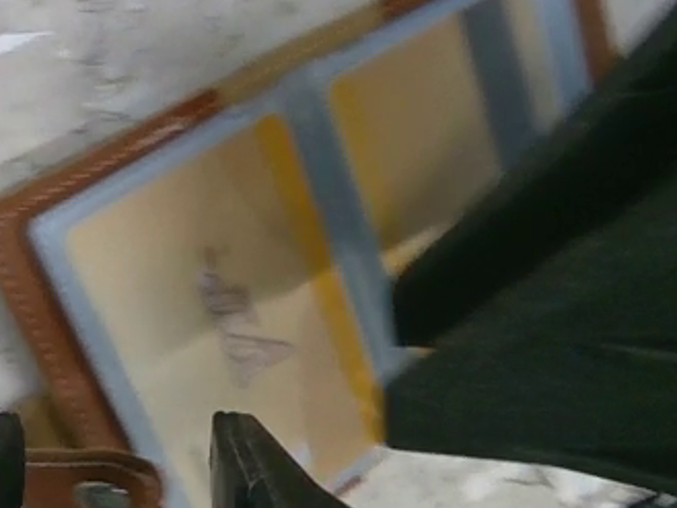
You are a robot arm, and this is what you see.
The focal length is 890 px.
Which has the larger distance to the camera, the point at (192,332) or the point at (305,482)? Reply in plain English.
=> Between the point at (192,332) and the point at (305,482), the one lying at greater depth is the point at (192,332).
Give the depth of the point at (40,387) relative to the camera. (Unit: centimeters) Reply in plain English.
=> Measured from the camera, the point at (40,387) is 18.1 centimetres away.
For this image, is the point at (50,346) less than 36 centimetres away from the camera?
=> yes
